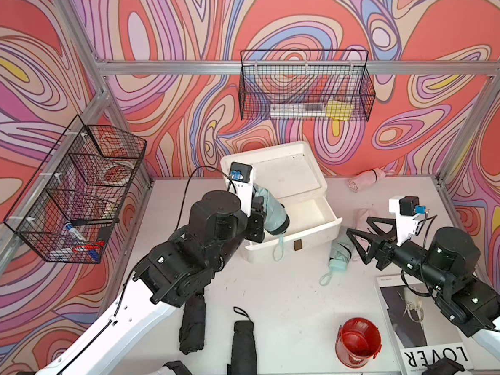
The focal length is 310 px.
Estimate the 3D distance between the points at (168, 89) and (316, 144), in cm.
54.1
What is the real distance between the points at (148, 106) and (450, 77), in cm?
97.5
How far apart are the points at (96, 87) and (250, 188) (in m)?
0.720
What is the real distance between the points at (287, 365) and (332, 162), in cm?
74.6
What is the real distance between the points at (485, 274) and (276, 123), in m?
0.861
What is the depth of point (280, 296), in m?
0.918
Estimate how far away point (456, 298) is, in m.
0.514
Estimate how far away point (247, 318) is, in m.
0.871
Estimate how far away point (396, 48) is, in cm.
90.2
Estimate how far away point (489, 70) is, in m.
0.914
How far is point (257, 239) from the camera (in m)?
0.570
